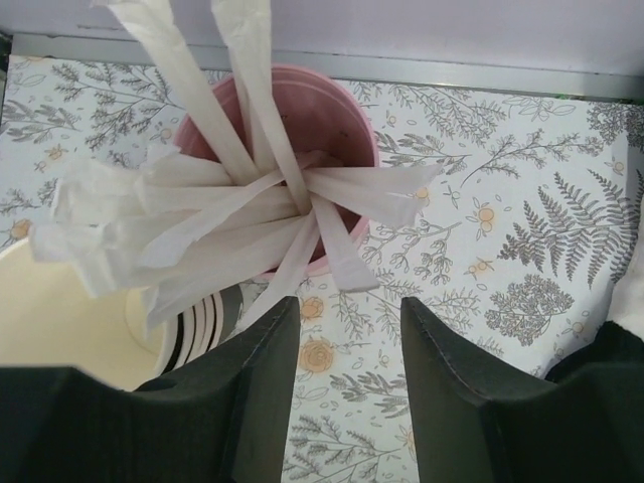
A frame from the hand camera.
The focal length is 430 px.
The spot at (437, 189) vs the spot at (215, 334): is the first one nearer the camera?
no
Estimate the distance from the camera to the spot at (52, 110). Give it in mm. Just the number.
391
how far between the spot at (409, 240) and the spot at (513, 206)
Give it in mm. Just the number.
94
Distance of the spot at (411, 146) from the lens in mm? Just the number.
366
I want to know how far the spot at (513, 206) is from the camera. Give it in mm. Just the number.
355
